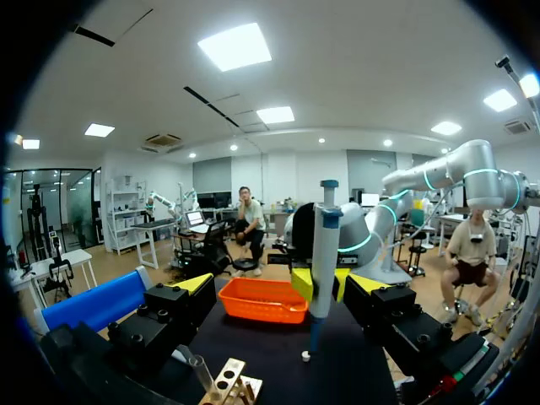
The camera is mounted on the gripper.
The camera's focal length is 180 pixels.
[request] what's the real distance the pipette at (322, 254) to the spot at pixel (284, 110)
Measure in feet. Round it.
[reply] 10 ft
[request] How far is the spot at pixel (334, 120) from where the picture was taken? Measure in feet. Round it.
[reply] 10 ft
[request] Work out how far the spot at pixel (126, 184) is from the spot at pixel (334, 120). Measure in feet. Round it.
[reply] 17 ft
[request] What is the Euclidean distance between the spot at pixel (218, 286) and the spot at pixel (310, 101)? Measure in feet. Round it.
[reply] 9 ft
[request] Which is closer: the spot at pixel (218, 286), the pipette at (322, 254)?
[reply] the pipette at (322, 254)
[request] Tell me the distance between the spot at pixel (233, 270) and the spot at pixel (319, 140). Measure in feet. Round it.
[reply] 12 ft
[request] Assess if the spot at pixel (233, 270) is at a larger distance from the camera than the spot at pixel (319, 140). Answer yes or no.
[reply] no
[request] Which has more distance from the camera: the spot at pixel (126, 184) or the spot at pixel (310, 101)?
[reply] the spot at pixel (126, 184)
